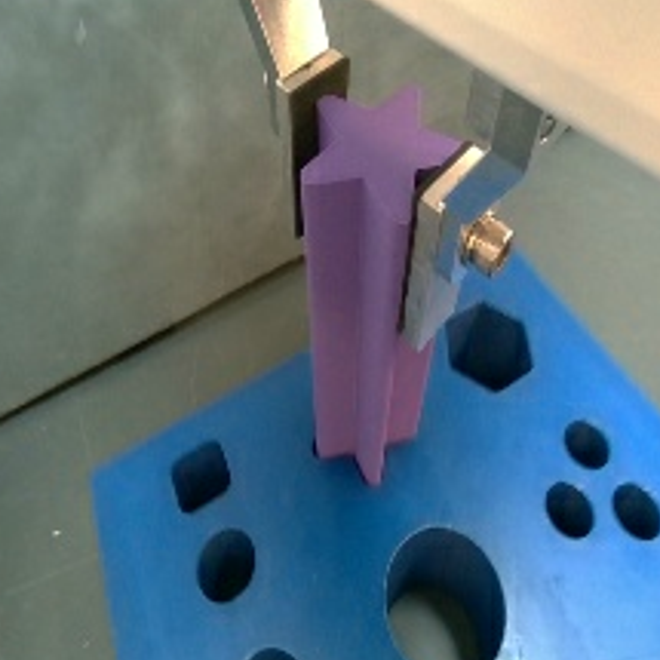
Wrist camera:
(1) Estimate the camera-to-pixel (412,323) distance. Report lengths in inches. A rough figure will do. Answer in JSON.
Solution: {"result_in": 5}
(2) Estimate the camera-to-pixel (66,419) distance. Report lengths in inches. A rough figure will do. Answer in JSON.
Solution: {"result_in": 11}
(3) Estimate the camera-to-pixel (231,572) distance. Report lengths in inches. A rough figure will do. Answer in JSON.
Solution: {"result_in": 8}
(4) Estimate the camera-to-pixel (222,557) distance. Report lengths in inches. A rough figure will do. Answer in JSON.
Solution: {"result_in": 8}
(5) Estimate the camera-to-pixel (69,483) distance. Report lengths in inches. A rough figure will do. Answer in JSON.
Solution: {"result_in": 10}
